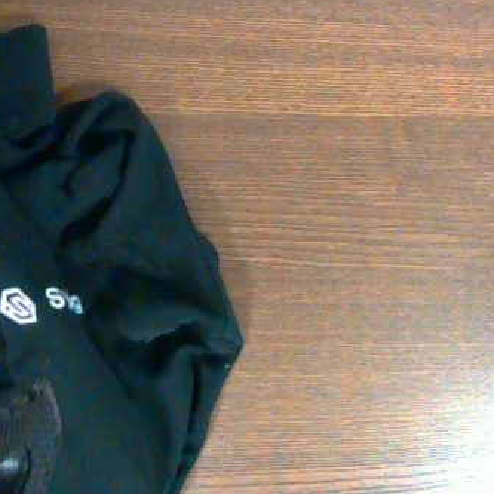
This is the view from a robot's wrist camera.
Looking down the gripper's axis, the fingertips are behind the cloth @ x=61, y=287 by 15.4 cm.
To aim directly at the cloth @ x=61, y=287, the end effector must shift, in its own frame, down.
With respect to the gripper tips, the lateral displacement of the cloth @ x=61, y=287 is 12.9 cm left.
